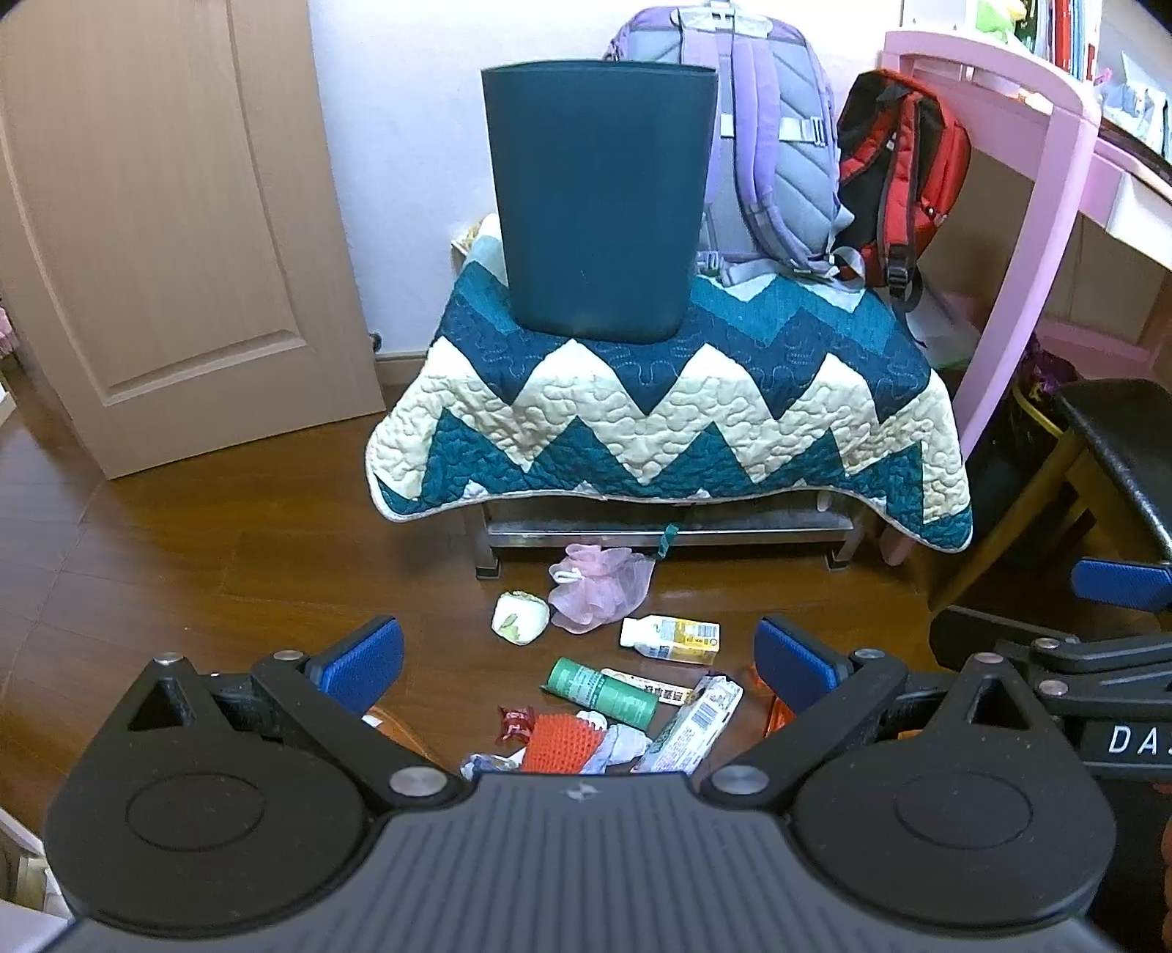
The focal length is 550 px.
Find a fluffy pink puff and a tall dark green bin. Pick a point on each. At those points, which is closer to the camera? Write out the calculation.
Fluffy pink puff: pixel (601, 591), depth ≈ 71.2 cm
Tall dark green bin: pixel (598, 199), depth ≈ 45.0 cm
Compare the depths: 45.0 < 71.2
Closer: tall dark green bin
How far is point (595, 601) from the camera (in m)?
0.70
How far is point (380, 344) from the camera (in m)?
1.07
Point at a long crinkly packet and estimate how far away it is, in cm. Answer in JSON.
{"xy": [696, 726], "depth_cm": 59.9}
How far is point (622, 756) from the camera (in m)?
0.60
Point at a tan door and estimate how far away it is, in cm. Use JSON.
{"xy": [169, 221], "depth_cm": 64.9}
